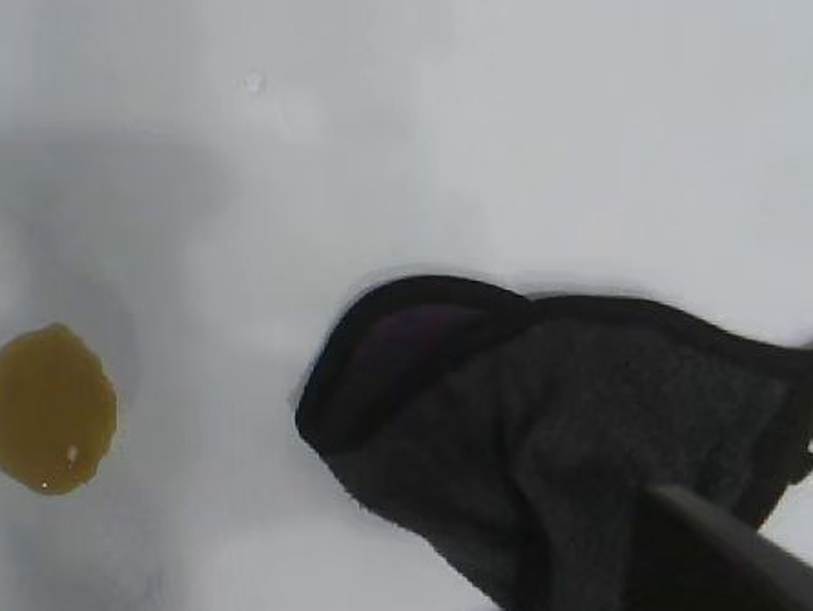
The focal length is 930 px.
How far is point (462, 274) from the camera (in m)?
0.273
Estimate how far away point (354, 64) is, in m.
0.290
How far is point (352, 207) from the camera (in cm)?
28.5
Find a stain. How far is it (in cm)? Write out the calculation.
Position in the image: (50, 405)
Edges: (49, 325), (49, 493)
Size in the image = 493 − 325 = 168 px
Physical size ≈ 5.4 cm
Distance from the camera = focal length × physical size ÷ size in the image = 930 × 5.4 ÷ 168 = 29.9 cm
